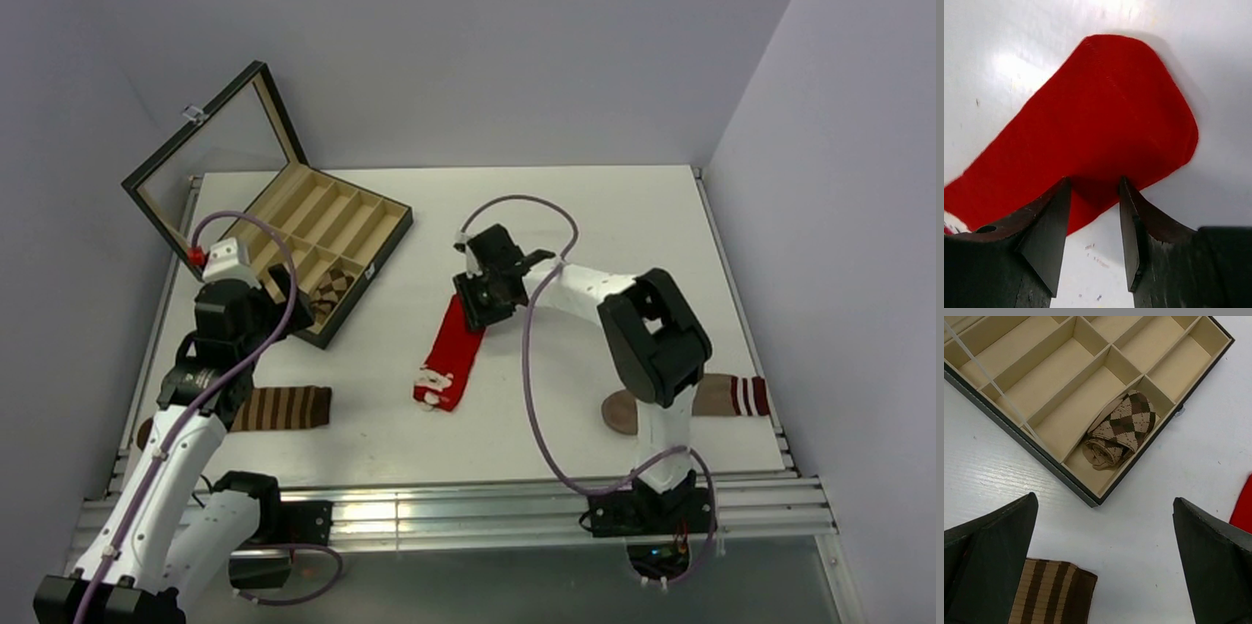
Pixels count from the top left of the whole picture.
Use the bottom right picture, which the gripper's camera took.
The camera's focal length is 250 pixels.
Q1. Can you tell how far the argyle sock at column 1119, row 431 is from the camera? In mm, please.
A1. I'd estimate 295 mm.

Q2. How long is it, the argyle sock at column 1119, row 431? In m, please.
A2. Approximately 0.108 m.

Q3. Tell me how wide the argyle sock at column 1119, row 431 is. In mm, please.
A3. Roughly 54 mm.

